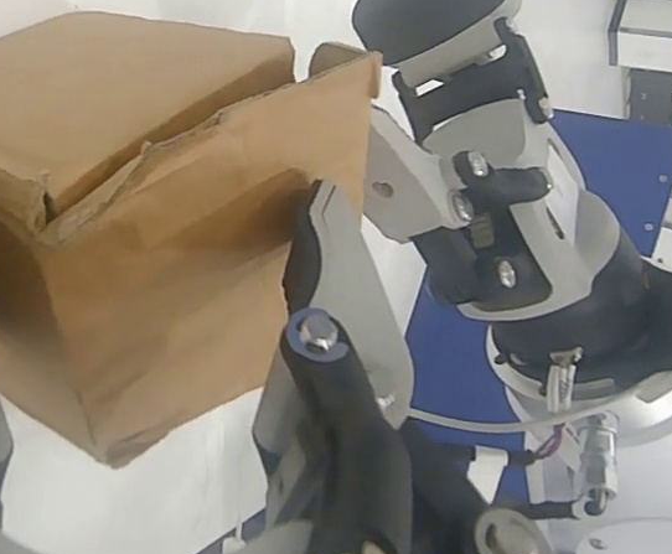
The depth of the carton seen at [89, 98] is 5 inches.
Between the spot at pixel [636, 108] and the spot at pixel [439, 233], the one lying at greater depth is the spot at pixel [636, 108].
The spot at pixel [486, 93] is farther from the camera than the spot at pixel [27, 180] by 6 inches.
The distance between the lens and the spot at pixel [417, 474] is 4 inches.
The spot at pixel [17, 479] appears at a camera distance of 9 inches.
The vector from the spot at pixel [636, 108] to the carton seen at [89, 98] has a length of 283 inches.
The spot at pixel [17, 479] and the spot at pixel [27, 180] are 7 inches apart.
The estimated depth of the spot at pixel [118, 227] from the camera is 4 inches.
